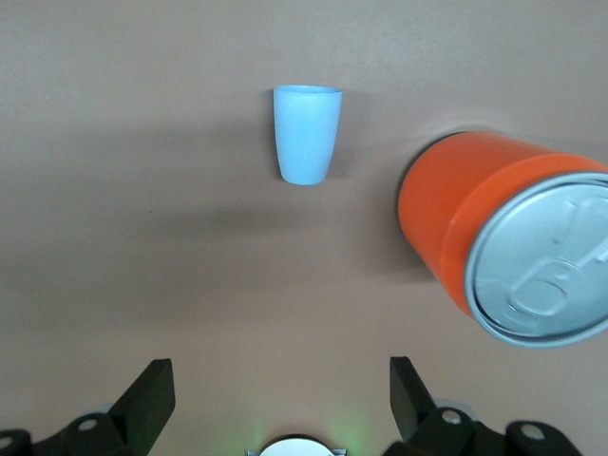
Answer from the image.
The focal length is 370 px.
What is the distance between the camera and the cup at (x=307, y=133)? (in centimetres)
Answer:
Around 39.9cm.
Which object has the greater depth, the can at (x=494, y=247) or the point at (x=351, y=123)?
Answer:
I'd go with the point at (x=351, y=123).
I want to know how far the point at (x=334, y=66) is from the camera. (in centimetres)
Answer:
The depth is 43.3cm.
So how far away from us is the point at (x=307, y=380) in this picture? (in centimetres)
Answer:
It's roughly 61.2cm from the lens.
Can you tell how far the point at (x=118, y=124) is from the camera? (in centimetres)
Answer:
Maybe 45.5cm.
